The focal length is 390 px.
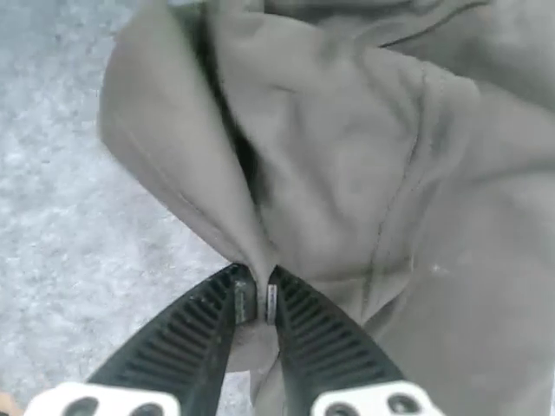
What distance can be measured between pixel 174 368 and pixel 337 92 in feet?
0.32

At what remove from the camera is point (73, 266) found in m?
0.16

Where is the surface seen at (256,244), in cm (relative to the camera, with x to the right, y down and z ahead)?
(-1.0, 1.2, 13.0)

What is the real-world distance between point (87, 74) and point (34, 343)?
12.1cm

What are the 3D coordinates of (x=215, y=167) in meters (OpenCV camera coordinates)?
(-0.022, -0.013, 0.122)

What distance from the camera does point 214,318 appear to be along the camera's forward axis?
10.3 centimetres

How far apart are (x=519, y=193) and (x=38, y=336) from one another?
213 millimetres

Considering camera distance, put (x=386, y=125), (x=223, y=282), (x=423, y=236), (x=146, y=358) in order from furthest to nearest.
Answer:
(x=423, y=236)
(x=386, y=125)
(x=223, y=282)
(x=146, y=358)

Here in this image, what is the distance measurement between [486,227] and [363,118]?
0.07 m

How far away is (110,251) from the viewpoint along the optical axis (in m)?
0.16

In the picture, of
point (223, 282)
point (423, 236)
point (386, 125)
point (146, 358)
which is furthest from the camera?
point (423, 236)

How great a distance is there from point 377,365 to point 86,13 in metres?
0.14

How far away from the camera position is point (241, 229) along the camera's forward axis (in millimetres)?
127

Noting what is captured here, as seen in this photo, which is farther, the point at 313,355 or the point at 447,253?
the point at 447,253

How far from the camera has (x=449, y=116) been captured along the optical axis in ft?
0.47

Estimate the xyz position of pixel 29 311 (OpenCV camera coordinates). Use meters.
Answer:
(-0.109, 0.044, 0.167)

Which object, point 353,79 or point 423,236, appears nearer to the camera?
point 353,79

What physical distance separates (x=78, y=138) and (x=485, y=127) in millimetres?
150

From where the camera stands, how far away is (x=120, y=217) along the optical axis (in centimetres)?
15.6

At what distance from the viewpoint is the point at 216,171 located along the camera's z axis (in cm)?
12.2

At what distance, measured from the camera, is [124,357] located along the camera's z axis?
8.5 cm

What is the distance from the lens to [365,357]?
8.9 centimetres

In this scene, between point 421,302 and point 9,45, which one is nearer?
point 9,45
